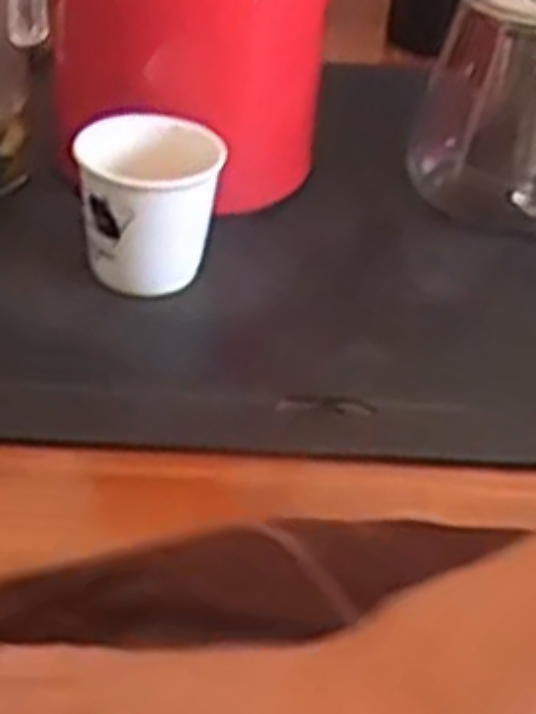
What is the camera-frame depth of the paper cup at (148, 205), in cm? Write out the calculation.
Edge pixels: (148, 113), (148, 299)
Real size across the view ≈ 8.1 cm
Size in the image = 299 - 113 = 186 px
Focal length ≈ 1270 px
Depth = focal length × real size / size in the image = 1270 × 8.1 / 186 = 55.3 cm
